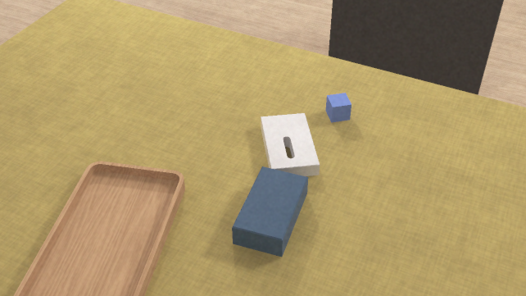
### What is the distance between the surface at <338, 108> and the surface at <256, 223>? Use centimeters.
19.2

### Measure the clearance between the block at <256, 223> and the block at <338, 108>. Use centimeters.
11.5

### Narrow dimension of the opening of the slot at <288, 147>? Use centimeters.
0.8

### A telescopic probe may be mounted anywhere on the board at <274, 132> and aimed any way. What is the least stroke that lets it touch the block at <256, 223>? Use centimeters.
0.8

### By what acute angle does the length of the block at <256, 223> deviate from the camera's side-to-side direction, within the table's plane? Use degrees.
71

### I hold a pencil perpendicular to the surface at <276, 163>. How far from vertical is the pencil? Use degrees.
0

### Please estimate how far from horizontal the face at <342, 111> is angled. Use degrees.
90

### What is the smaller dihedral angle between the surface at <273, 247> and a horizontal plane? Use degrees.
90

